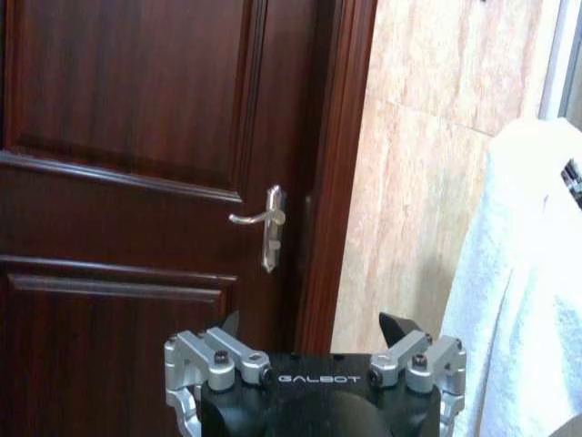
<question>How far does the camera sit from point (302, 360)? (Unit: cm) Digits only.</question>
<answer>13.7</answer>
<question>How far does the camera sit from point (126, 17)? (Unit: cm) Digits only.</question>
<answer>53.2</answer>
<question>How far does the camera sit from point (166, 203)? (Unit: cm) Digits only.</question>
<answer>58.5</answer>
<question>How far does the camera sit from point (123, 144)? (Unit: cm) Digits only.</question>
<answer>55.2</answer>
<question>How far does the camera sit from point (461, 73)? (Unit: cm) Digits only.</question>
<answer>65.1</answer>
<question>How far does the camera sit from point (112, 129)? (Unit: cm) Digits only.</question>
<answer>54.4</answer>
